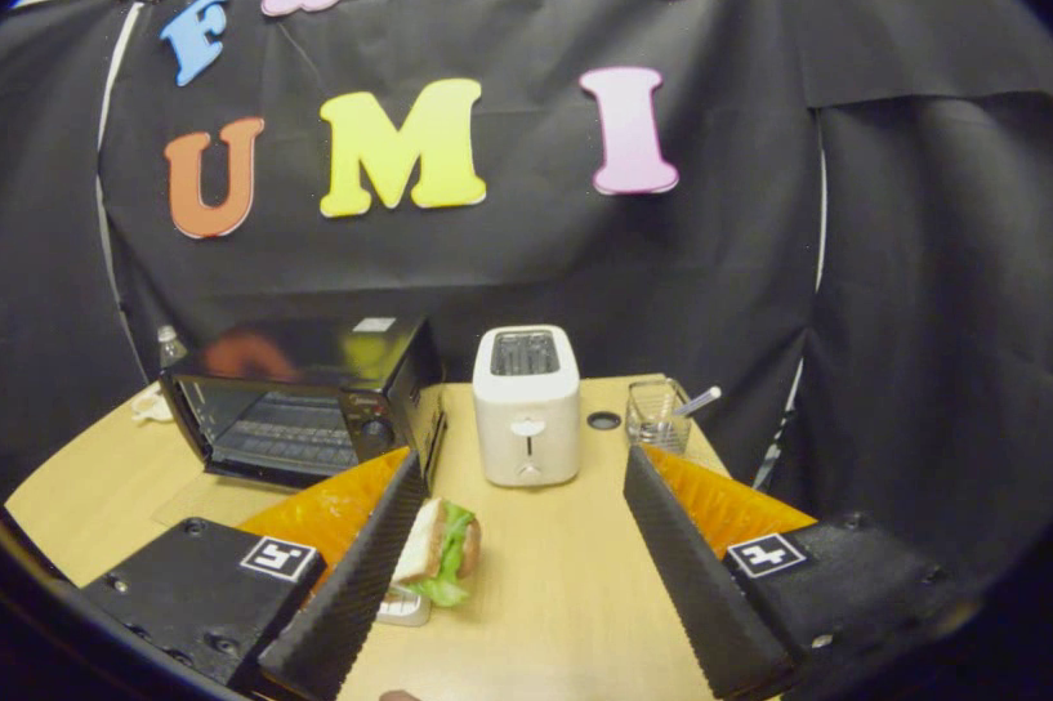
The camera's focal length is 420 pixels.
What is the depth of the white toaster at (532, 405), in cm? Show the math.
Real size ≈ 11.8 cm
Edge pixels: (474, 405), (579, 405)
Size in the image = 579 − 474 = 105 px
Distance = focal length × real size / size in the image = 420 × 11.8 / 105 = 47.2 cm
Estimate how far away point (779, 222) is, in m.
0.748
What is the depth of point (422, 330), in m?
0.558
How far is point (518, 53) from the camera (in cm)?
71.9
